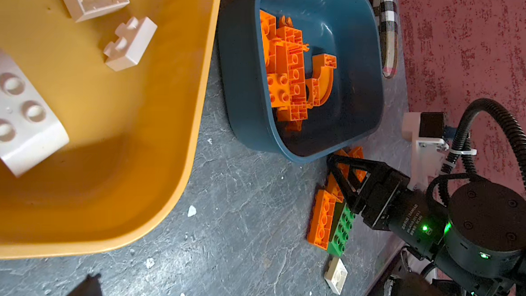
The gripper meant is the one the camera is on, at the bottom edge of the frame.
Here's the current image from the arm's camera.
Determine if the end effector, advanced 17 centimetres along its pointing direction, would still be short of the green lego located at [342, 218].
Yep.
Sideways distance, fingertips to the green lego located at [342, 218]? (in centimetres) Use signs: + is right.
12.4
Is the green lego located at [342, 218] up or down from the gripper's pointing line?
down
